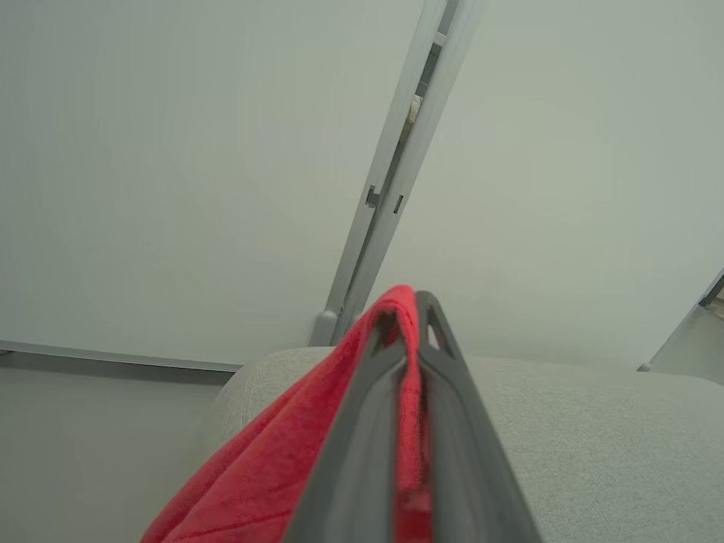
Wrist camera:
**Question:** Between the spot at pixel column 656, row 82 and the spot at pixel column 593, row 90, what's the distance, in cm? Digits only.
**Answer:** 14.3

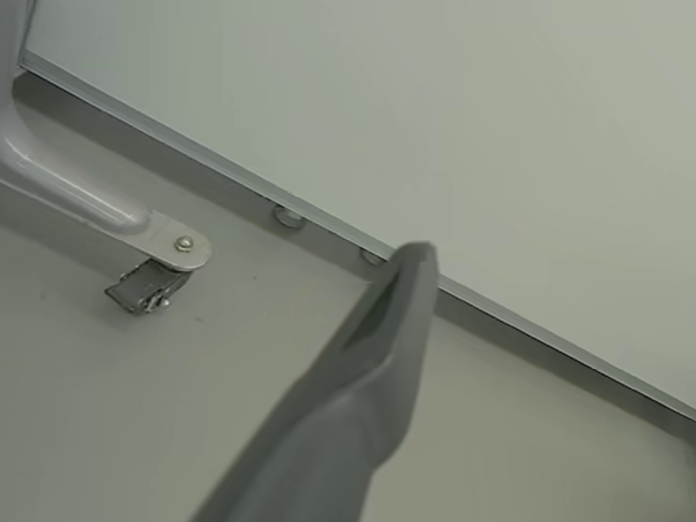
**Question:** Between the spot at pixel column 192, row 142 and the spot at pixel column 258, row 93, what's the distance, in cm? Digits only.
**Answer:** 9.9

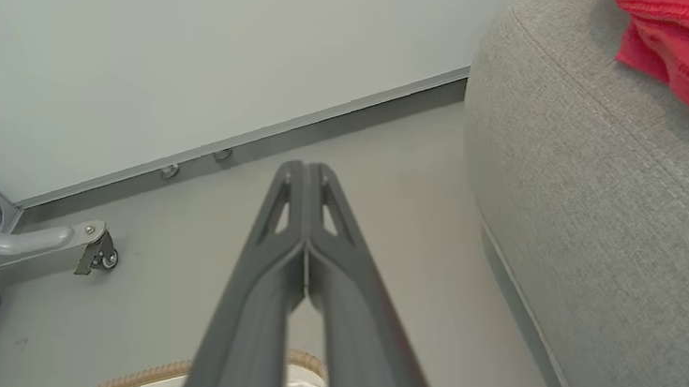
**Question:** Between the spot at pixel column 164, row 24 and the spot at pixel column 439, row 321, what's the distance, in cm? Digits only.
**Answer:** 52.8

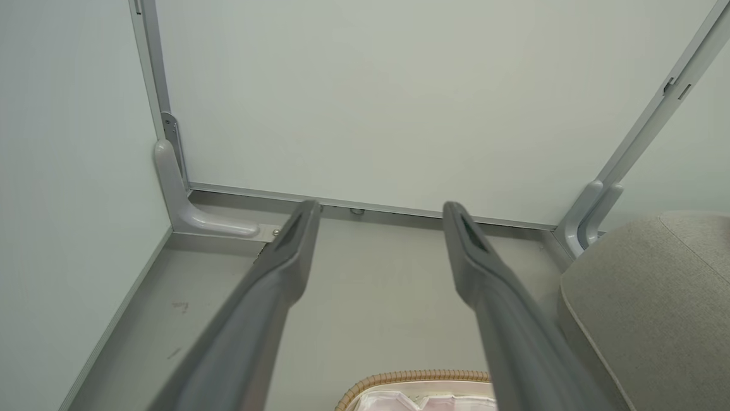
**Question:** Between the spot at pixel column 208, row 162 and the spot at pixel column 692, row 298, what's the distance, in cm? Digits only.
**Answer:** 84.6

